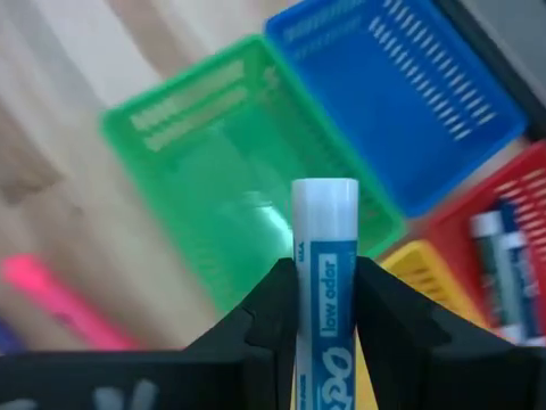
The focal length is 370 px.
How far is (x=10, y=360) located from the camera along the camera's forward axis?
0.04 metres

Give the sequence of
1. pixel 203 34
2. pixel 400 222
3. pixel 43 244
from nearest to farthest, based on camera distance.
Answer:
pixel 400 222, pixel 43 244, pixel 203 34

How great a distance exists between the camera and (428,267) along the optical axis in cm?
21.5

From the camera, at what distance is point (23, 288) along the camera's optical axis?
0.24m

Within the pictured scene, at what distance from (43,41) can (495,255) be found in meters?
0.36

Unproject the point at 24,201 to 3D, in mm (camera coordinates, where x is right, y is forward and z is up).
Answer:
(-163, 248, 3)

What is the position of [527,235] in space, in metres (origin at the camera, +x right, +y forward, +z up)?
(0.200, 0.280, -0.024)

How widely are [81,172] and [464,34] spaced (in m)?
0.32

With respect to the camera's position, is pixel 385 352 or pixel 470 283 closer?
pixel 385 352

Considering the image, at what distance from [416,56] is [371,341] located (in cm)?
25.5

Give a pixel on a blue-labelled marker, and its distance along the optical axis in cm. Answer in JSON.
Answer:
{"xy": [324, 273], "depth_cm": 9.5}

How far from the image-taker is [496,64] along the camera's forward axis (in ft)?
0.97

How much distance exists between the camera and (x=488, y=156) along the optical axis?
0.759ft

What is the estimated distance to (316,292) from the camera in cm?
9.4

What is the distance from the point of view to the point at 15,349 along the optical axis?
0.724 feet

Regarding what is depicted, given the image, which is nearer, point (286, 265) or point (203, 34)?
point (286, 265)

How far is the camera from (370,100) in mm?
289

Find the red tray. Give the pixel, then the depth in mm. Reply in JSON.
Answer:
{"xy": [526, 238], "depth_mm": 281}

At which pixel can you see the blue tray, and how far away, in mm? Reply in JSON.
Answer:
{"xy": [402, 92], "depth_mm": 293}

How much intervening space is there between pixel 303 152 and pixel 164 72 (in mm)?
121
